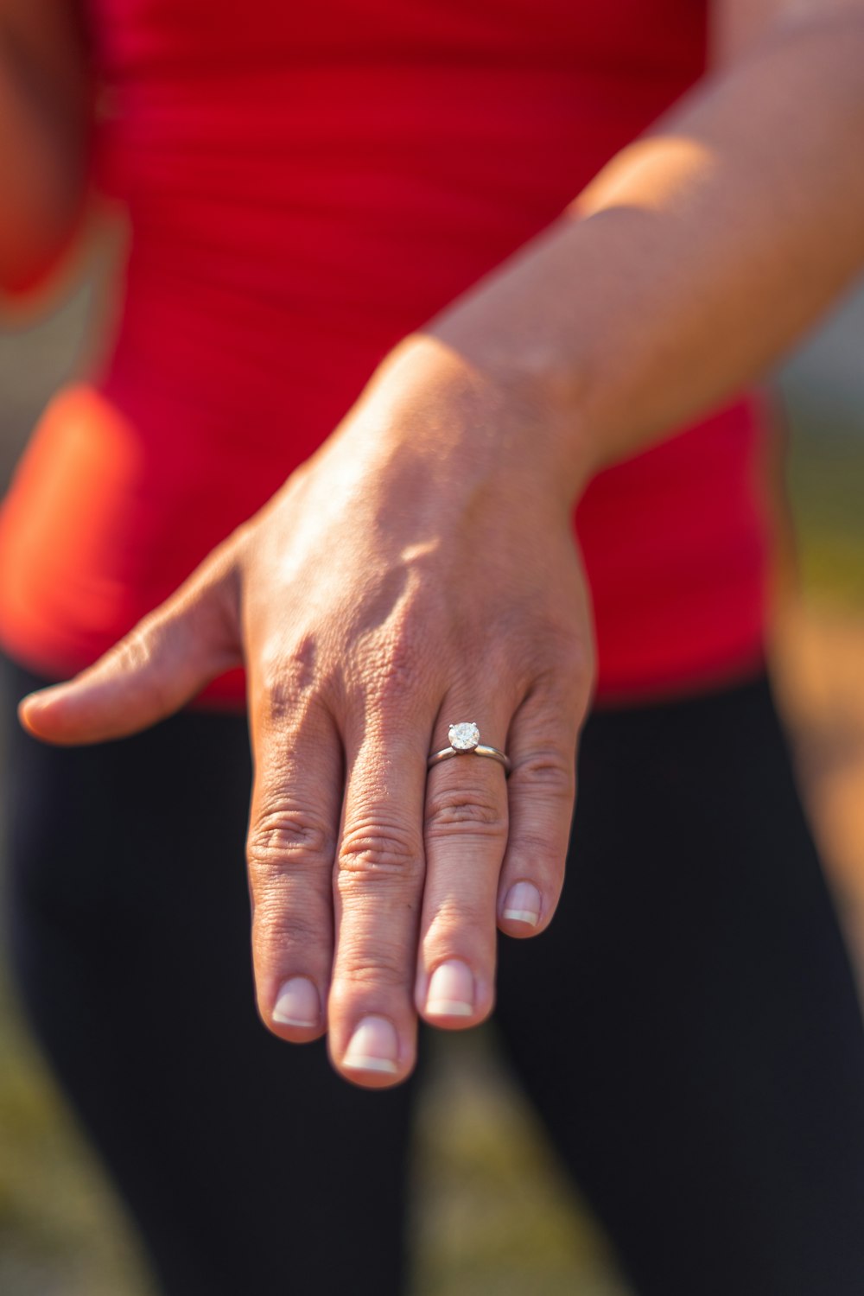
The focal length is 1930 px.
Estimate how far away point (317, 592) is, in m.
0.505
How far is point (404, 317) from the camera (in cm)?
65.2
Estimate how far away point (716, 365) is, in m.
0.554
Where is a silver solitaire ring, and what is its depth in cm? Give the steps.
Position in the image: (466, 746)
Edges: (433, 752), (508, 757)
Size in pixels = √((508 - 433)² + (757 - 752)²) = 75 px
Real size ≈ 1.9 cm
Distance from the camera = focal length · real size / size in pixels = 1930 · 1.9 / 75 = 48.9 cm
